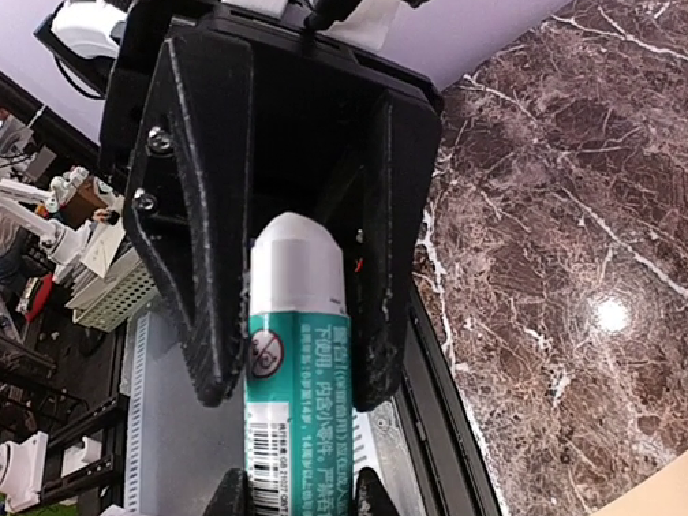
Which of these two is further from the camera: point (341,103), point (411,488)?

Point (411,488) is farther.

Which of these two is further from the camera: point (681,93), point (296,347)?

Point (681,93) is farther.

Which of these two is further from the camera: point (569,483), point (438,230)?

Point (438,230) is farther.

